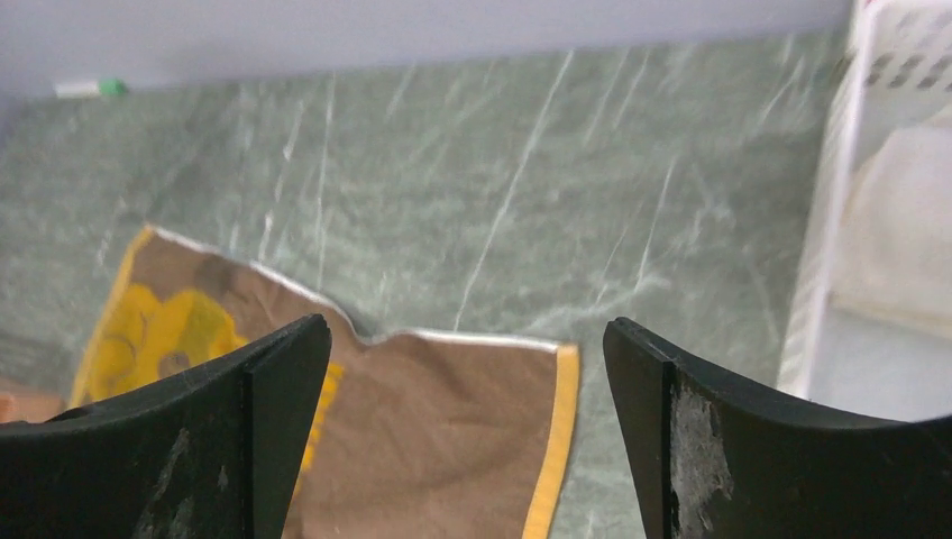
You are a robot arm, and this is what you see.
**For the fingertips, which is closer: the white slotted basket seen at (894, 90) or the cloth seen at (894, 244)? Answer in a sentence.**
The cloth is closer.

